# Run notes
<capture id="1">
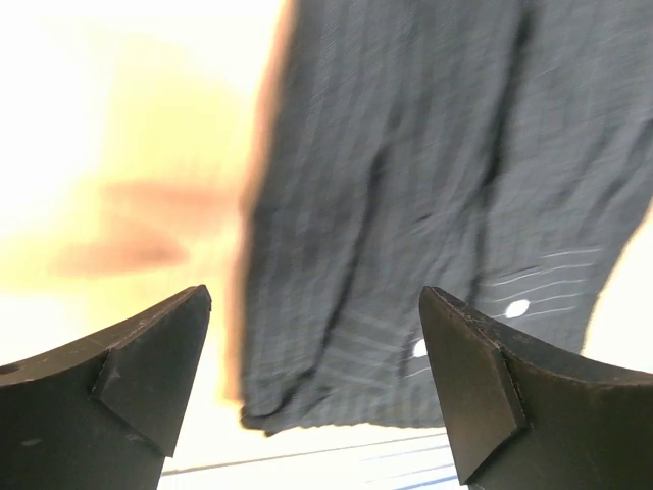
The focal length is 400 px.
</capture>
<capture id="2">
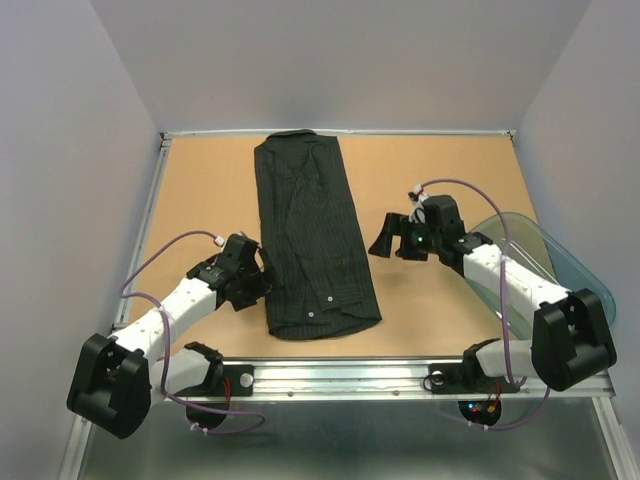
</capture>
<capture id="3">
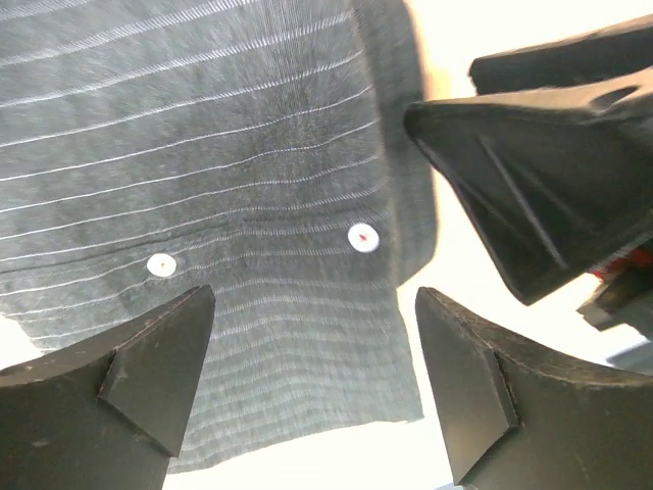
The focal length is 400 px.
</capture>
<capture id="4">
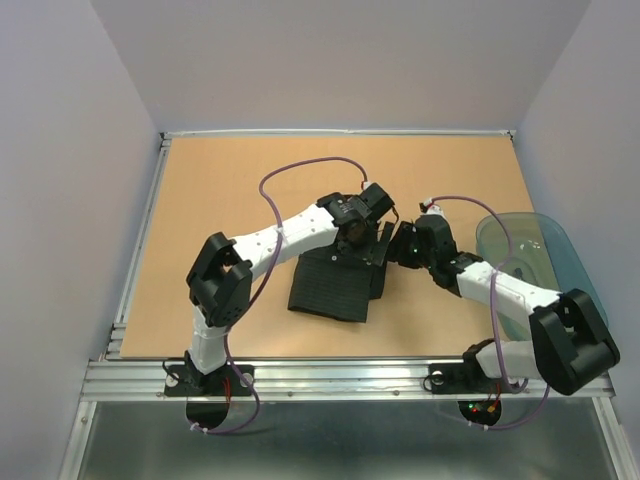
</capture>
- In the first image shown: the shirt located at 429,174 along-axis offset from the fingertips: 5.9 centimeters
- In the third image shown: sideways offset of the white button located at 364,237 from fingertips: right by 2.3 centimeters
